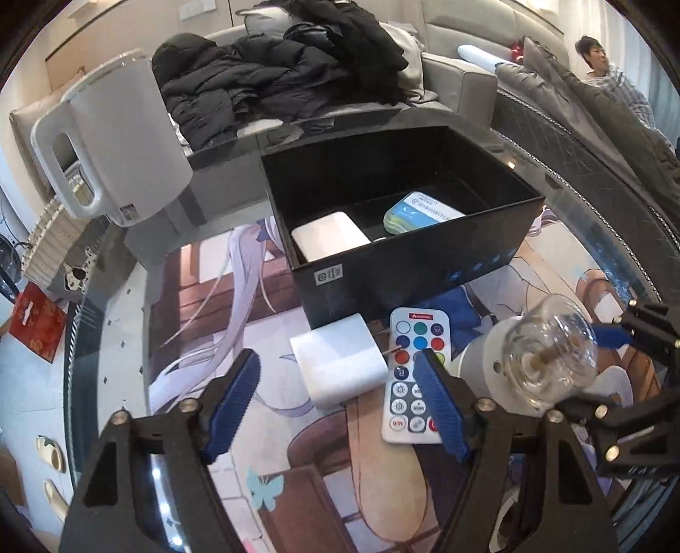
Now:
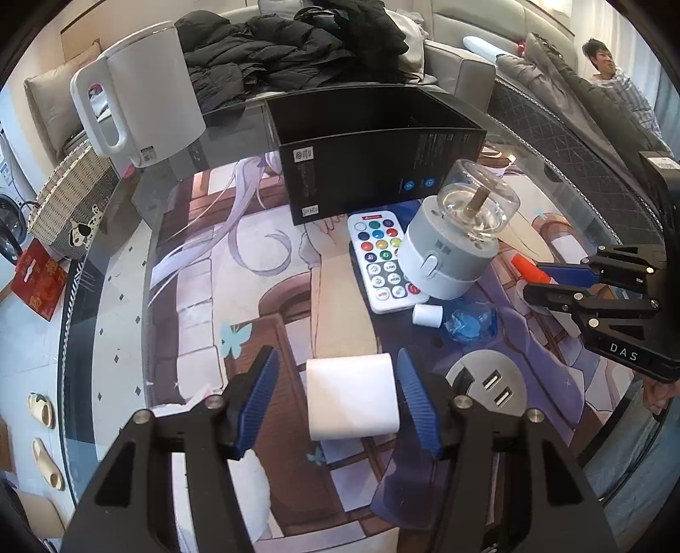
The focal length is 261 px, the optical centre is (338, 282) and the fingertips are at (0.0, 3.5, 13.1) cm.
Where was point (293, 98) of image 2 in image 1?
[294, 150]
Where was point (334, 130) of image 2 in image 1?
[348, 188]
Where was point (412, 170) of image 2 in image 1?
[459, 260]
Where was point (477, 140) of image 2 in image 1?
[531, 210]
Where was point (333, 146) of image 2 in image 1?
[368, 258]
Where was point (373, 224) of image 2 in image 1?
[419, 327]
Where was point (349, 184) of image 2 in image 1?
[384, 290]
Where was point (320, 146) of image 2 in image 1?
[351, 262]
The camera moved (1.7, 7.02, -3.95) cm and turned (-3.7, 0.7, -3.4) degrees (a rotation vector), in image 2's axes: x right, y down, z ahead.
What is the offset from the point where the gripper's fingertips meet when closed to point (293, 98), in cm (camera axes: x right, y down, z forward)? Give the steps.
In image 1: (294, 150)
Lens distortion: too large to triangulate
Depth by eye ≈ 20.4 cm
Right of the camera ≈ -4.4 cm
Down from the camera ≈ -17.9 cm
From the fingertips = (right, down, depth) - fingertips = (-4.4, -17.9, 20.4) - (0.0, 3.5, 13.1) = (-4.4, -21.4, 7.3) cm
Between the fingers? no
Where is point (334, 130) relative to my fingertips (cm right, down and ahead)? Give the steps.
In image 1: (348, 188)
Lens distortion: too large to triangulate
Depth by eye ≈ 24.8 cm
Right of the camera ≈ -0.4 cm
Down from the camera ≈ -16.4 cm
From the fingertips = (right, down, depth) - fingertips = (-0.4, -16.4, 24.8) - (0.0, 3.5, 13.1) = (-0.4, -19.9, 11.7) cm
Between the fingers? no
